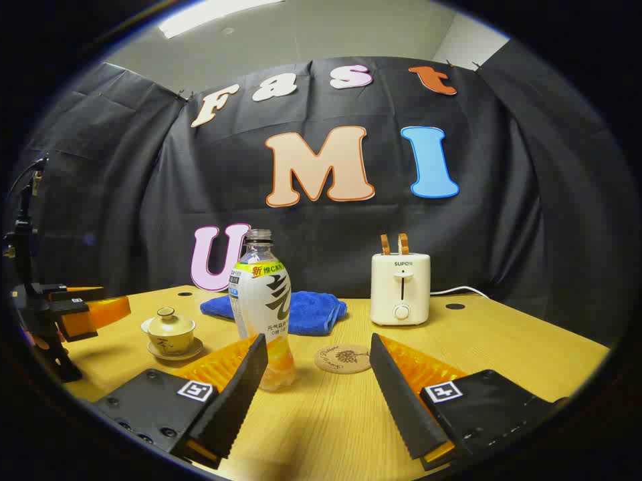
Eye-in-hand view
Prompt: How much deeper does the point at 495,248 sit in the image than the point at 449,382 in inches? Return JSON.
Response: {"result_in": 18.4}

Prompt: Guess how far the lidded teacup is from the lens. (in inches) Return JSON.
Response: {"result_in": 8.7}

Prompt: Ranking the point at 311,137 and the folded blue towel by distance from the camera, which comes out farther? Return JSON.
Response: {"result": "point at 311,137"}

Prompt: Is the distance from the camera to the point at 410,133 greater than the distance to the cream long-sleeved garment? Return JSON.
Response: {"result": null}

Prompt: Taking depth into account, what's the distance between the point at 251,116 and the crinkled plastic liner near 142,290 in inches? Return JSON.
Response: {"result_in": null}

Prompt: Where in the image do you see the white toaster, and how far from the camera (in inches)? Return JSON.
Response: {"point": [400, 289], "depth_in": 15.5}

